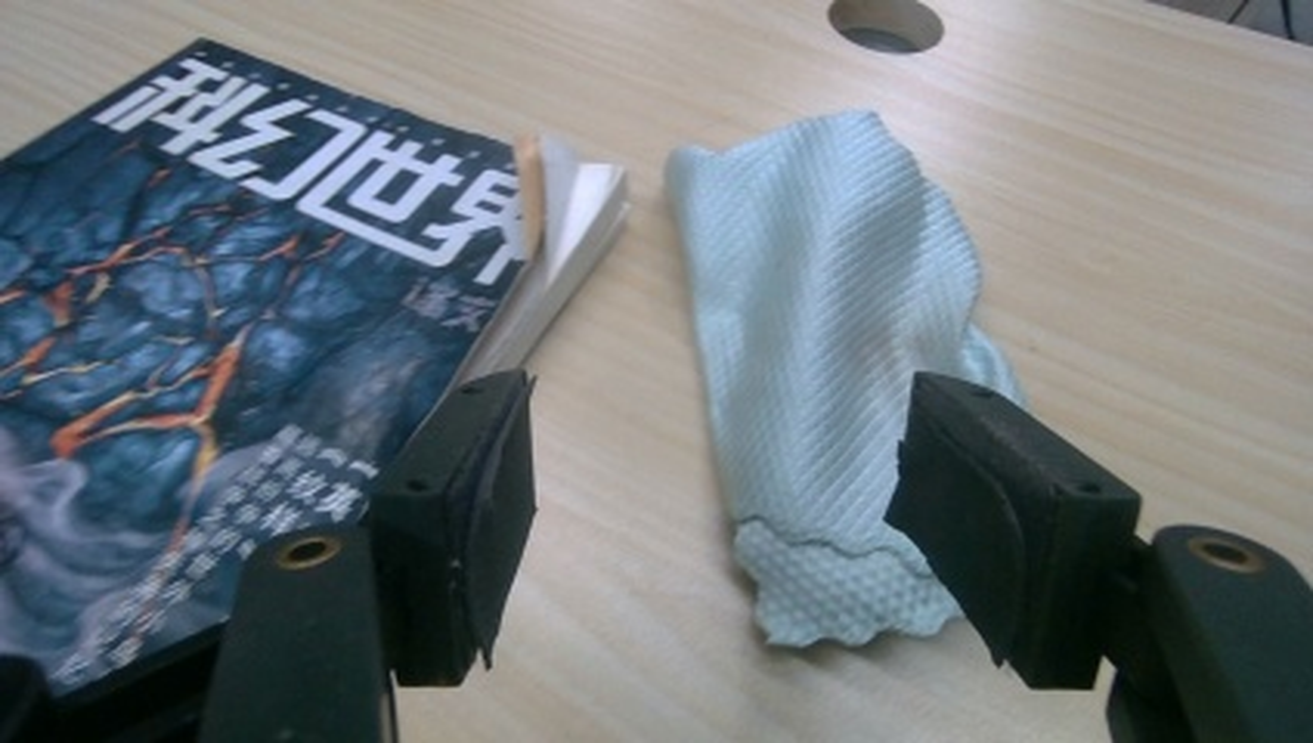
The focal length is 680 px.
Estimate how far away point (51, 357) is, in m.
0.174
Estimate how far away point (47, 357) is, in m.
0.174
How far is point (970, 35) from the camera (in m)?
0.284
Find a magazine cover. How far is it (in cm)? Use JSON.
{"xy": [261, 255], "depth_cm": 19.4}
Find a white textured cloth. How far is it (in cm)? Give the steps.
Pixel: (828, 243)
Edge pixels: (710, 405), (996, 353)
Apparent size = sqrt((996 - 710)^2 + (405 - 353)^2) = 291 px
True size: about 7.9 cm
Depth = focal length * true size / apparent size = 680 * 7.9 / 291 = 18.5 cm
